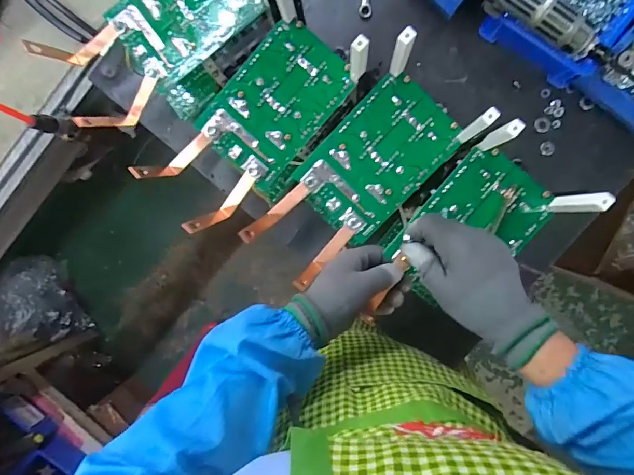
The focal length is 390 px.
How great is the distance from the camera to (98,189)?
4.325ft

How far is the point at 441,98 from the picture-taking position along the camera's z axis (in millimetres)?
553

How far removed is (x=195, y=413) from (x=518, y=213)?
1.243 ft

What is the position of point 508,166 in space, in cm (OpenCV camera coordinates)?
(20.7, -7.6, 42.2)

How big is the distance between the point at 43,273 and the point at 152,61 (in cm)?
113.2

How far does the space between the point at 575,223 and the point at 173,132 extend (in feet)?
1.955

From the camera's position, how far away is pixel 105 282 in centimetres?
135.6

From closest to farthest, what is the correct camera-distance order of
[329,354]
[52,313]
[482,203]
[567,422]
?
1. [567,422]
2. [482,203]
3. [329,354]
4. [52,313]

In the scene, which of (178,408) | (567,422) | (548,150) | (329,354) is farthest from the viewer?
(548,150)

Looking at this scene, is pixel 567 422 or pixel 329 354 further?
pixel 329 354

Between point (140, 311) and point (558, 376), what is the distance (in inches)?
51.86

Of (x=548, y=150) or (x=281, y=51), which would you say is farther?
(x=548, y=150)

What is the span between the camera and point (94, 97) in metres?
0.627

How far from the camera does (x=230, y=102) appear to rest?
0.443m

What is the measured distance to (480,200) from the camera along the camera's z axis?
0.427 meters

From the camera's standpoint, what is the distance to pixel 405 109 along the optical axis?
1.404 feet

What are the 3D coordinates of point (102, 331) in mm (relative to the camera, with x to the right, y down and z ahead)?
(-746, 328, 1363)

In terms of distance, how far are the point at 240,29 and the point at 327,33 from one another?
0.498 ft

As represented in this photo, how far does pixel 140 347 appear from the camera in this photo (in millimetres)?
1333

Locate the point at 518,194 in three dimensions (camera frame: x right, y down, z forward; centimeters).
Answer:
(21.6, -4.7, 42.0)

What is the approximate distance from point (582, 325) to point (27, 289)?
1747mm

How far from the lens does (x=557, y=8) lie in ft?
1.446
